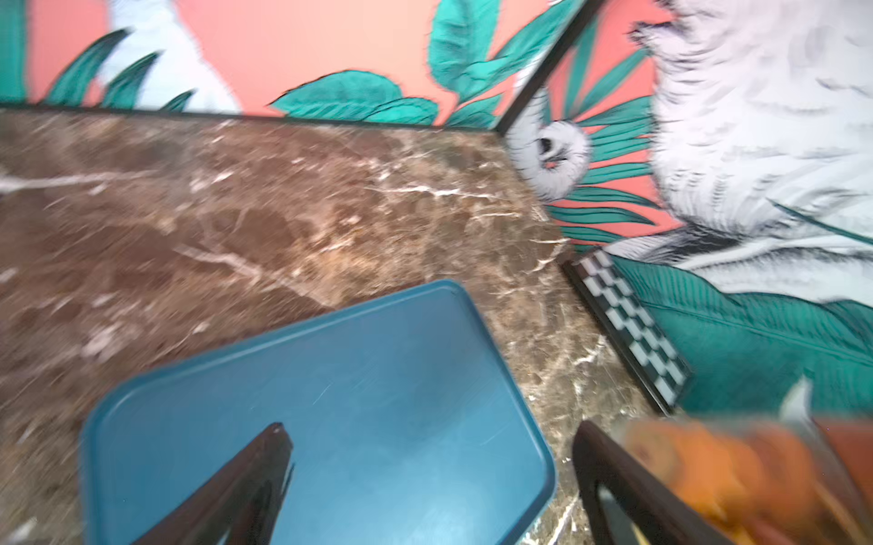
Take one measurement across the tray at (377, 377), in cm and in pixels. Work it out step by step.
Real span ≈ 40.9 cm
Opposite edges: (92, 412), (530, 412)
Span in pixels = 530 - 92 = 438 px
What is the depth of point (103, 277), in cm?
26.5
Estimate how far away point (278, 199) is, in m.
0.381
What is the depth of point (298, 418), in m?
0.276
